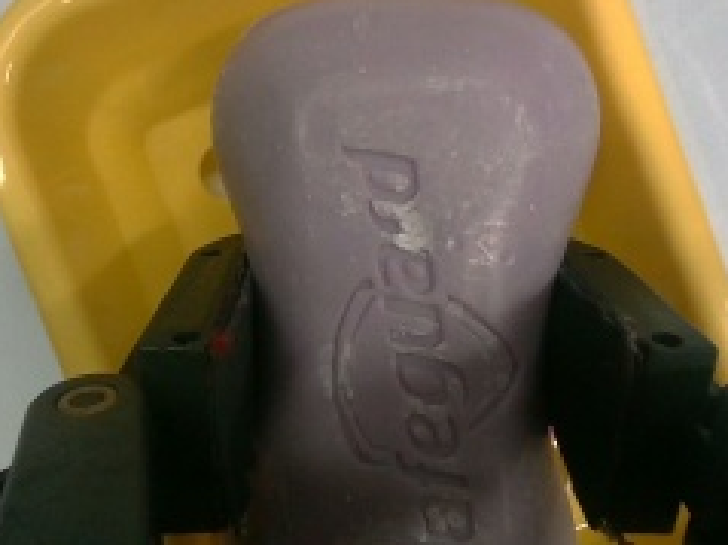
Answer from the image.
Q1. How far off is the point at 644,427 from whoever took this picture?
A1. About 7.2 cm

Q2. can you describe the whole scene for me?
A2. a purplish bar of soap sits between the two dark jaws of a gripper. behind it is a shiny yellow dish or tray, resting on a pale grey surface.

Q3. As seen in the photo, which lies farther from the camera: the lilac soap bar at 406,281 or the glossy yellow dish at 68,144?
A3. The glossy yellow dish

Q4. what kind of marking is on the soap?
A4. it has lettering pressed into it, with a shield-like outline around part of the word.

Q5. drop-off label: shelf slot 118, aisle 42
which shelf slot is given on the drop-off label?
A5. slot 118

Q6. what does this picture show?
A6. a gripper with dark jaws on either side of a lilac bar of soap, over a yellow dish.

